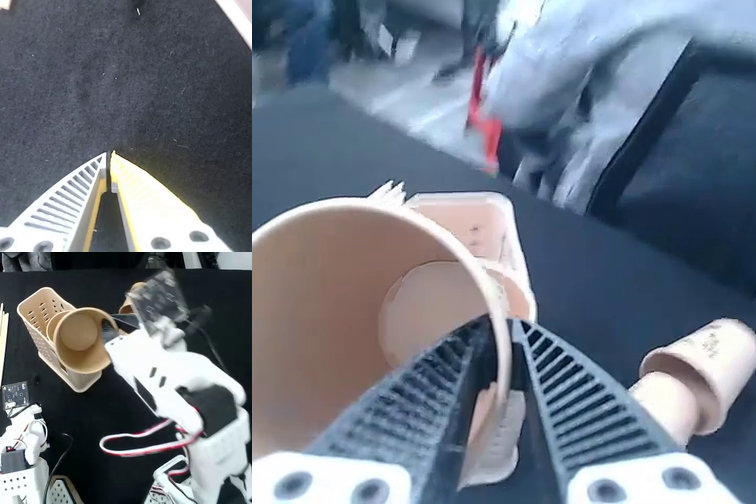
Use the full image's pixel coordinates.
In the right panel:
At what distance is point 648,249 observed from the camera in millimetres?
515

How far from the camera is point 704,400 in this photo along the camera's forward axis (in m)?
0.371

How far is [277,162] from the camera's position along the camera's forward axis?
600 mm

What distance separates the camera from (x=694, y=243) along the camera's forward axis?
2.219 feet

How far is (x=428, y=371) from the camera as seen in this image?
0.346 feet

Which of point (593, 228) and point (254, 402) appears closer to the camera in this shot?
point (254, 402)

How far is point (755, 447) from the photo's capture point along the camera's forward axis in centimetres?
37.9

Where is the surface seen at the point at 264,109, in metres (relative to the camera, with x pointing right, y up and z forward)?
(-0.327, 0.195, 0.674)

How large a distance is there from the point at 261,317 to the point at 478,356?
2.91 inches

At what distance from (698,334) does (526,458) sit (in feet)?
0.565

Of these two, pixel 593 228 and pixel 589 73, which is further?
pixel 589 73

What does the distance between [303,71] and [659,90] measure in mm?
1813

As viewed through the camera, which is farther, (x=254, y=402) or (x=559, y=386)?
(x=254, y=402)

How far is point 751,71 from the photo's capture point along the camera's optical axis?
1.569 feet

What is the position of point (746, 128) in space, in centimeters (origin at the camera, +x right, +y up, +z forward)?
(27.5, 14.1, 52.9)

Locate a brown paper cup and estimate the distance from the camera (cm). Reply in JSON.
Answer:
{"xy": [328, 316], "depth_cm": 16.7}

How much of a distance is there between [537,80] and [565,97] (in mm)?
46

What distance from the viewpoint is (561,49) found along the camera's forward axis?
0.605 meters
